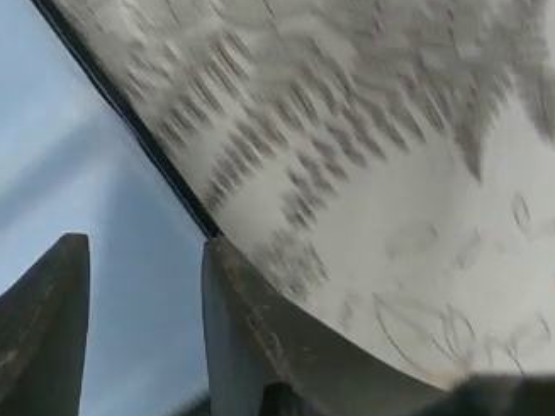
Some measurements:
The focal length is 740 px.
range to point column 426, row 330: 18.8 cm
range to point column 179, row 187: 19.0 cm
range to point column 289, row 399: 7.1 cm
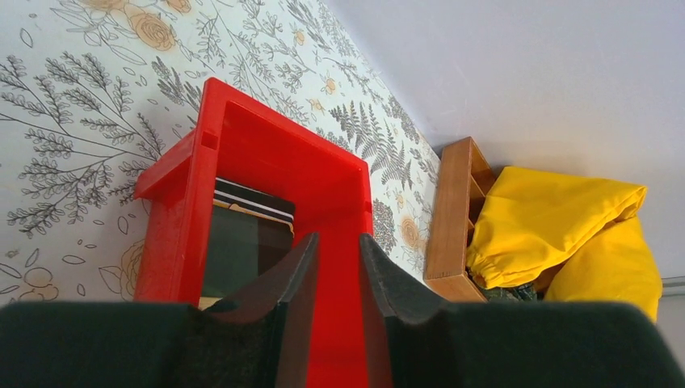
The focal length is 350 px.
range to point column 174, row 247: 13.7 cm
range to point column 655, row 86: 41.0 cm
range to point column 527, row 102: 47.1 cm
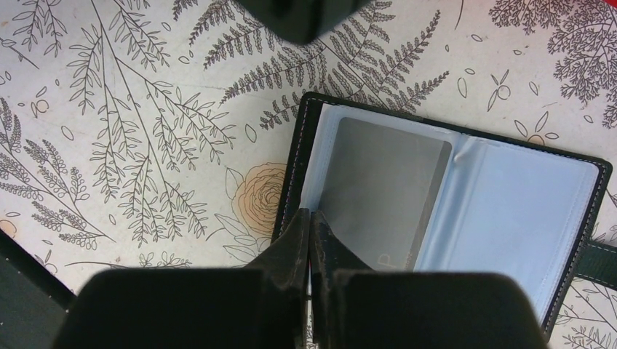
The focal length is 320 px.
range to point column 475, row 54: 15.0 cm
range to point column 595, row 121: 15.6 cm
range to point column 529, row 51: 15.0 cm
